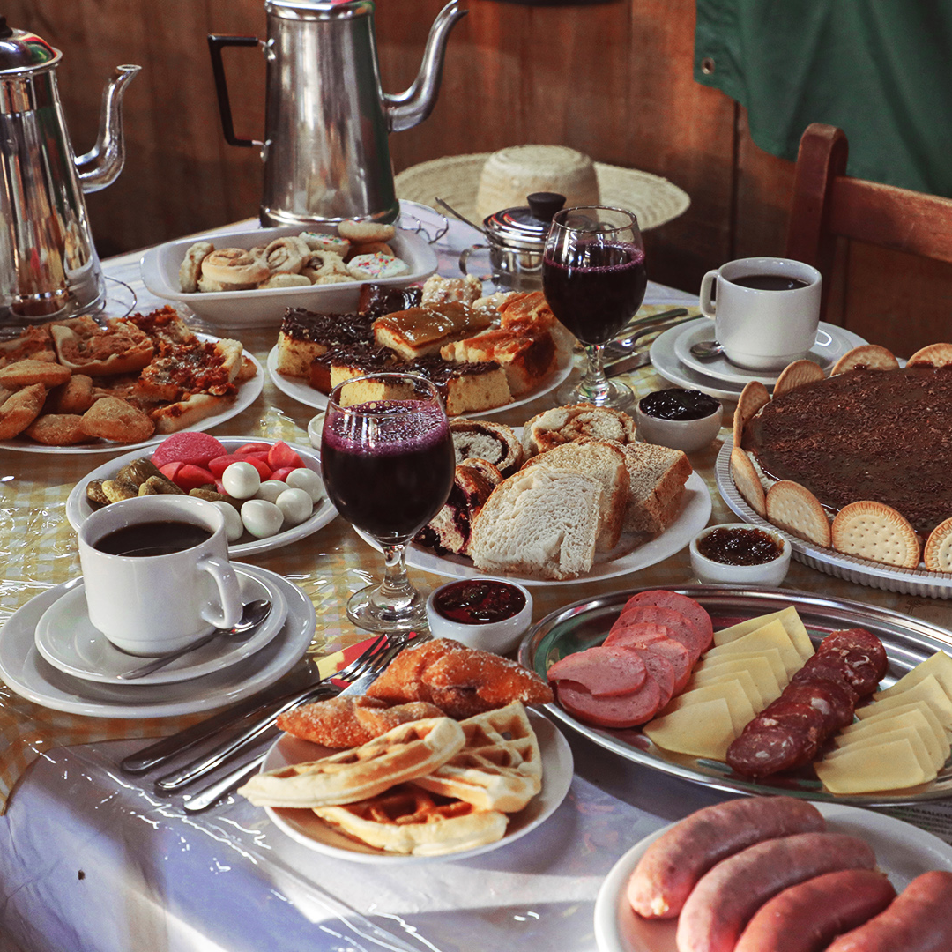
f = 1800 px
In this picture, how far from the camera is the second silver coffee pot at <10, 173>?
about 4.5 feet
